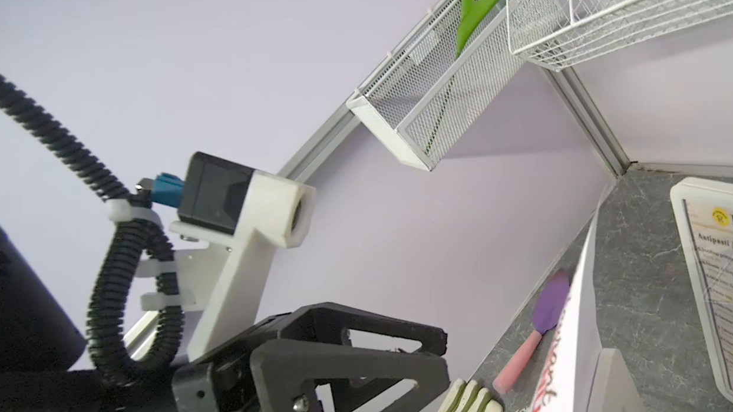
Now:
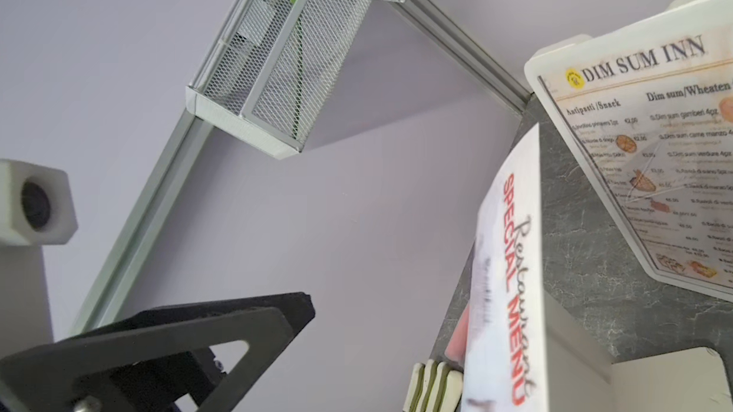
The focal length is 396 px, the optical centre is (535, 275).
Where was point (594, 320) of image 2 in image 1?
[650, 410]
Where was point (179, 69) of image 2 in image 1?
[348, 67]
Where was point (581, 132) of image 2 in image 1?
[705, 255]
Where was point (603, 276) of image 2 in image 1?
[669, 371]
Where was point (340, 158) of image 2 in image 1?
[450, 174]
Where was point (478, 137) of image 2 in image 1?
[573, 188]
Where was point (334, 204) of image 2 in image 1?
[433, 213]
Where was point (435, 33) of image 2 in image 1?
[564, 88]
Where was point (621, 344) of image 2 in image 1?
out of view
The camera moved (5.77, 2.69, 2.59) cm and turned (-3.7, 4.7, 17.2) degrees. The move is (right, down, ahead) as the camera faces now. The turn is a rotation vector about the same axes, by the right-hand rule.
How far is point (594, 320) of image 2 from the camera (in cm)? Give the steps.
In image 1: (650, 410)
Lens distortion: small, but non-square pixels can throw off triangulation
Depth by eye ≈ 41.9 cm
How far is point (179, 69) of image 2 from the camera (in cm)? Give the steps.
In image 1: (348, 67)
Lens distortion: small, but non-square pixels can throw off triangulation
Depth by eye ≈ 47.6 cm
